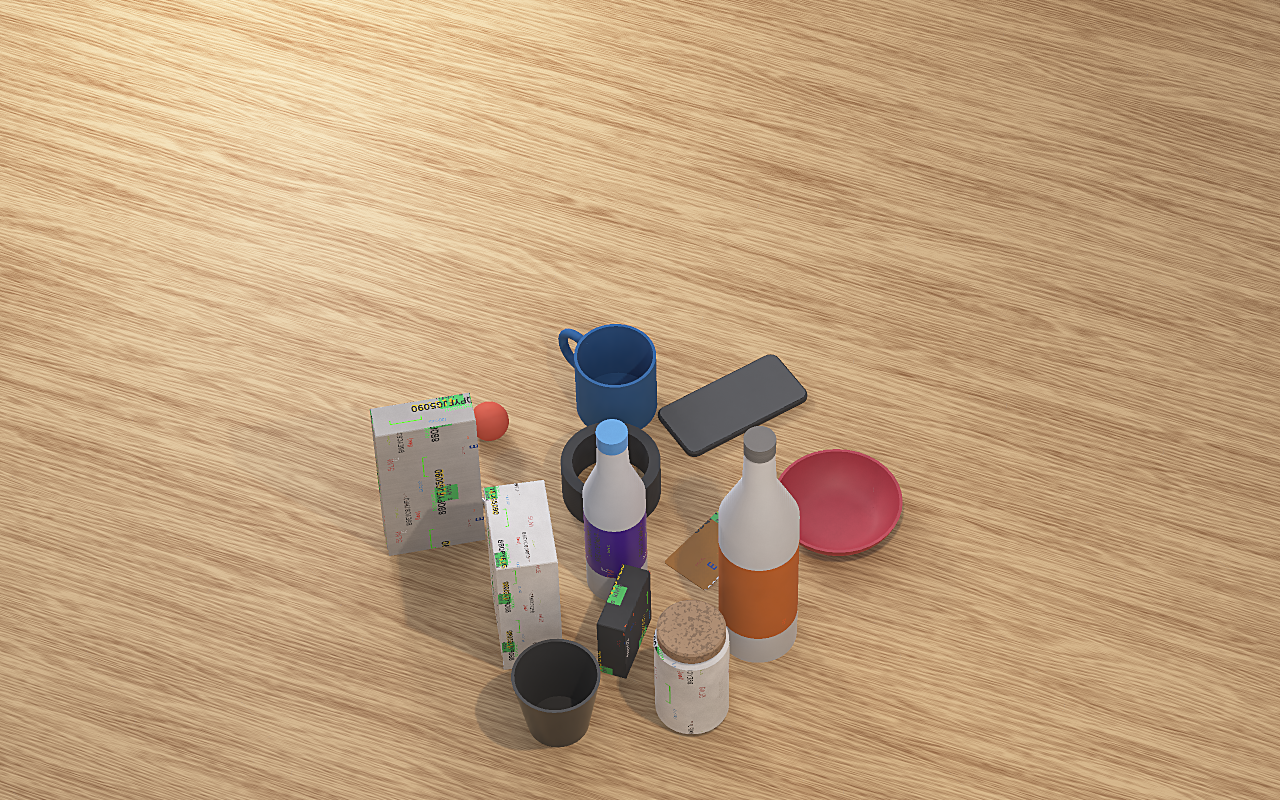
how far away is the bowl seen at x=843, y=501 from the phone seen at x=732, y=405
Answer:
About 0.16 m
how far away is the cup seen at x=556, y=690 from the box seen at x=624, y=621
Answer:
About 0.10 m
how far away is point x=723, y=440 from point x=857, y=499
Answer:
About 0.15 m
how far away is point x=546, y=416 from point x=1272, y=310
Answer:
About 0.76 m
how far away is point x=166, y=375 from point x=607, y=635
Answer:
About 0.59 m
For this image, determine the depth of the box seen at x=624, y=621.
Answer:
About 3.64 m
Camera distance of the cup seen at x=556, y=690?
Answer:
About 3.67 m
